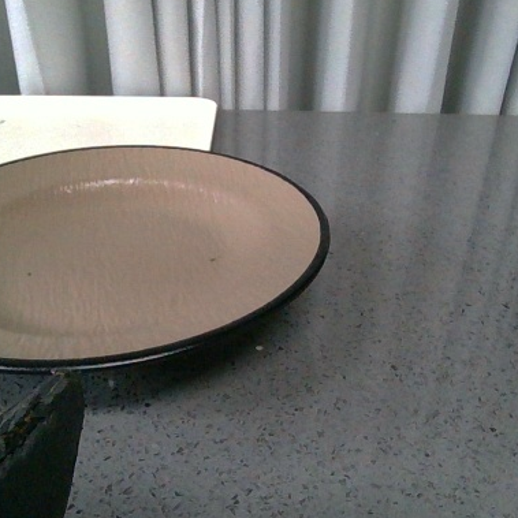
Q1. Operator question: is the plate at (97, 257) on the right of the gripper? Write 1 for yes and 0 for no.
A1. 0

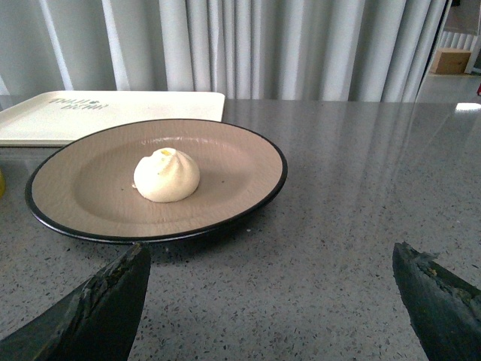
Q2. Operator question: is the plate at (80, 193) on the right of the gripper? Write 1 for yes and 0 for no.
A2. 0

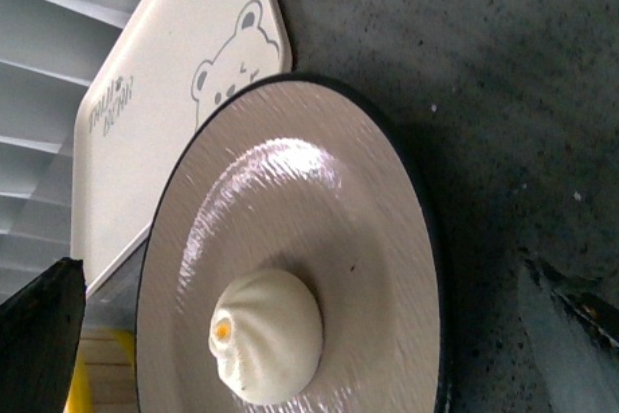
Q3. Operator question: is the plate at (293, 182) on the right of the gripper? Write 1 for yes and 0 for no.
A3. 1

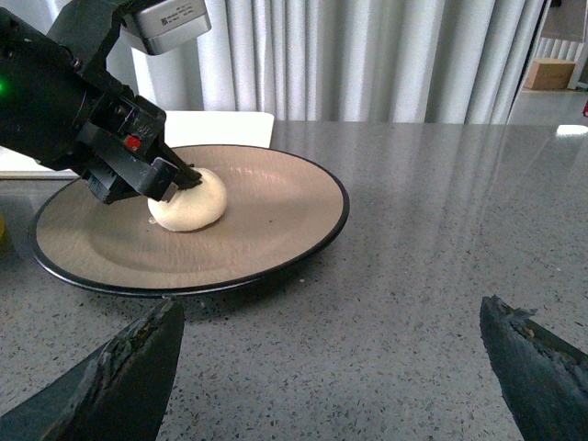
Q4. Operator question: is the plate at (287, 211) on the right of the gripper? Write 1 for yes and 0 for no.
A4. 0

